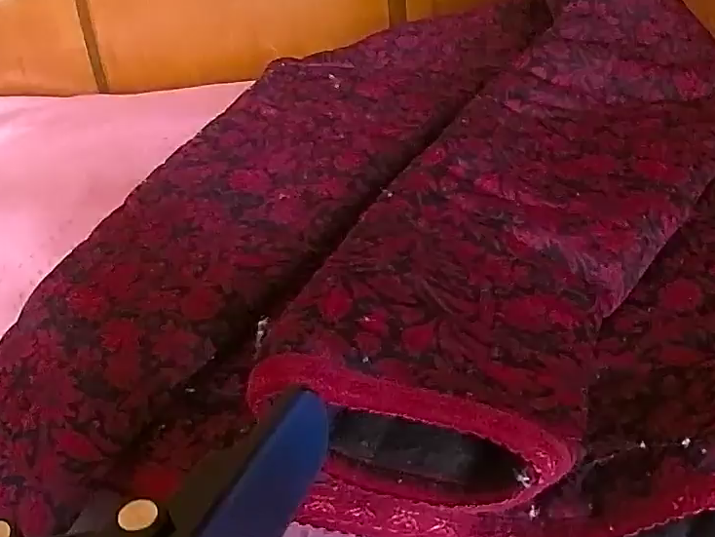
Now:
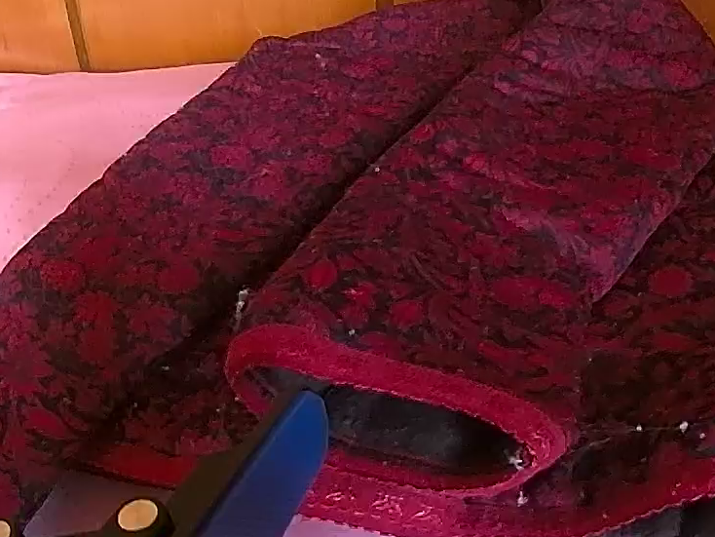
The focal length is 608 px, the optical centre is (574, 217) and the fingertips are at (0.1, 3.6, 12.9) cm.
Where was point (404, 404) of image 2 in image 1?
[416, 426]
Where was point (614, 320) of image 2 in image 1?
[623, 335]
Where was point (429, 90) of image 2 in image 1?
[441, 108]
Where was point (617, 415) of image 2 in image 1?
[626, 429]
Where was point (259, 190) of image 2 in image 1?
[277, 214]
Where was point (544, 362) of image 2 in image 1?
[551, 381]
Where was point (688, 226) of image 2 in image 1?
[698, 238]
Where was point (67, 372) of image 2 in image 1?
[95, 397]
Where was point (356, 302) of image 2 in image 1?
[370, 330]
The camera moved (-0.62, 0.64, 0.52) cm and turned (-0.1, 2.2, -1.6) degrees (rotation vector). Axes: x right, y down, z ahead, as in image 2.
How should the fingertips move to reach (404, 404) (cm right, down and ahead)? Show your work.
Match in image 1: (416, 426)
Lens distortion: too large to triangulate
Depth by eye ≈ 14.3 cm
Right of the camera ≈ -4.3 cm
Down from the camera ≈ 4.7 cm
From the fingertips = (right, down, depth) − fingertips = (-4.3, 4.7, 14.3) − (0.1, 3.6, 12.9) = (-4.4, 1.1, 1.4) cm
Between the fingers? maybe
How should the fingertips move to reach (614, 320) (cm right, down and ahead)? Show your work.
Match in image 1: (623, 335)
Lens distortion: small
With the camera's turn undone = (623, 335) rotated by (0.1, -2.2, 1.6) degrees = (596, 335)
Disparity in x = 596 − 614 = -18 px
Pixels from centre = 596 − 574 = 22 px
Depth = (focal length × move right − pixels from centre × move ahead) / disparity = (608 × (-0.62) − 22 × 0.52) / (-18) = (-376.96 − 11.44) / (-18) = -388.4 / (-18) = 21.6 cm
Right of the camera = (x − centre x) × depth / focal length = (614 − 574) × 21.6 / 608 = 1.4 cm
Down from the camera = (y − centre y) × depth / focal length = (320 − 217) × 21.6 / 608 = 3.7 cm
From the fingertips = (right, down, depth) − fingertips = (1.4, 3.7, 21.6) − (0.1, 3.6, 12.9) = (1.3, 0.1, 8.7) cm
Between the fingers? no
